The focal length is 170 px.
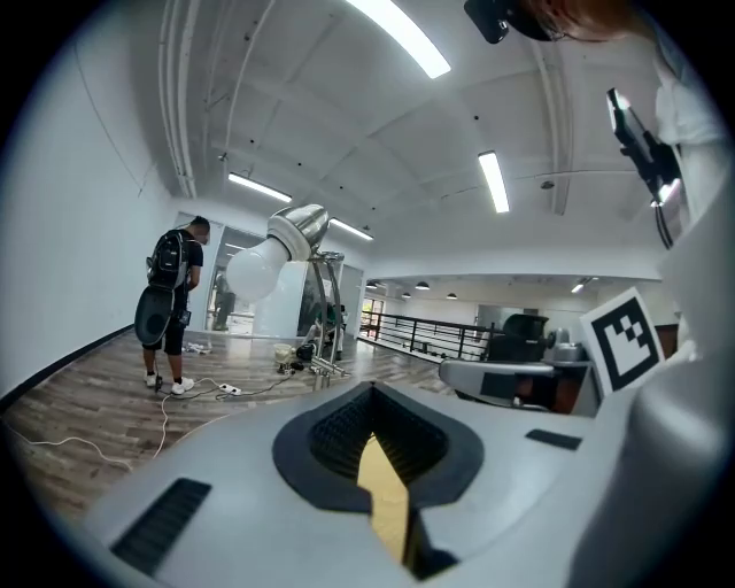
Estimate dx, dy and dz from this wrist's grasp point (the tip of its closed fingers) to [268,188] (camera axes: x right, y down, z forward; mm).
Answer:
(-1917, -2036, 2547)

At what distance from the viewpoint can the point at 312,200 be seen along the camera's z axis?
4.24 m

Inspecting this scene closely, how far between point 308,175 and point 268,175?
978mm

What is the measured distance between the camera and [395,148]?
100.12 inches

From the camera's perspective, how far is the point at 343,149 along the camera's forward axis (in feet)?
8.86

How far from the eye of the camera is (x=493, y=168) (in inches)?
60.06

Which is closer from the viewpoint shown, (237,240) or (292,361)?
(292,361)

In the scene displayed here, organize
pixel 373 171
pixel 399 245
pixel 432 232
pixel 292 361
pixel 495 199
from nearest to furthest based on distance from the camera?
pixel 495 199, pixel 292 361, pixel 373 171, pixel 432 232, pixel 399 245

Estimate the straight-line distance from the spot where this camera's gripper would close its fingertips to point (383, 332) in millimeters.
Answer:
5667

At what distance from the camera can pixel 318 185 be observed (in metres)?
3.57

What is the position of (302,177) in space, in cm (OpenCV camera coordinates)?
(-151.0, -261.9, 327.2)

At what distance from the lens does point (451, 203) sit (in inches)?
143.05

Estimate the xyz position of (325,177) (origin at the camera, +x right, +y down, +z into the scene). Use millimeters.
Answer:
(-1044, -2737, 3505)

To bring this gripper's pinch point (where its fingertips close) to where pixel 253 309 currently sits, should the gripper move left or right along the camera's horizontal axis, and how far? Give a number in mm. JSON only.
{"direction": "left", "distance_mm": 2854}

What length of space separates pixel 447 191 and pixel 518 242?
1.90 metres

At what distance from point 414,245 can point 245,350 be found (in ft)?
15.60

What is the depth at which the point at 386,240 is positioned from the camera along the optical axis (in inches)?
215.89

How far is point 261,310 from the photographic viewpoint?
3853mm

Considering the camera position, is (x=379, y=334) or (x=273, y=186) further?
(x=379, y=334)

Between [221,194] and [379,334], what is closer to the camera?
[221,194]

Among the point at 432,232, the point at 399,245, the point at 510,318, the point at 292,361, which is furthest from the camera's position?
the point at 399,245

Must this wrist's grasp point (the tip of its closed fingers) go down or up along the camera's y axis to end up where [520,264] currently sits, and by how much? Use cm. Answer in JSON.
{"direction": "up", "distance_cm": 67.1}

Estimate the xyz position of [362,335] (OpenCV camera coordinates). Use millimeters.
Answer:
(-282, 1411, 5837)

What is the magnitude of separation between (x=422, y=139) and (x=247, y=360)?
4.55m

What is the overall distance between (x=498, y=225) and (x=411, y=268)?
7.971 feet

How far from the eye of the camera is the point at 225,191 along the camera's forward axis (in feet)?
9.91

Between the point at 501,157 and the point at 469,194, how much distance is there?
1201 millimetres
